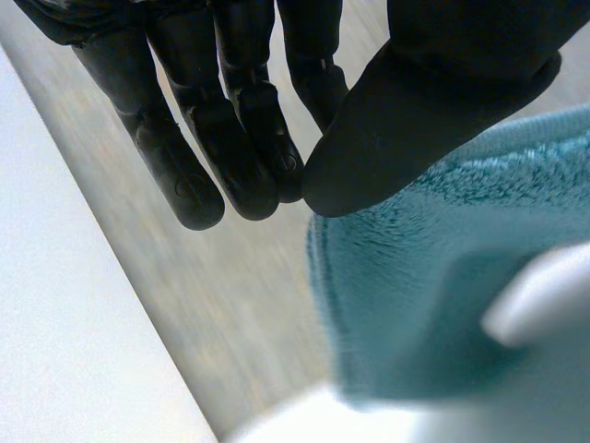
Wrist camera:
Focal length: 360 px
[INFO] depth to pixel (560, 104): 22.6 in
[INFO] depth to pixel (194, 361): 24.1 in
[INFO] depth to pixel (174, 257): 24.2 in
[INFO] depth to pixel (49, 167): 22.8 in
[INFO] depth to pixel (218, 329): 24.0 in
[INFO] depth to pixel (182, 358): 24.1 in
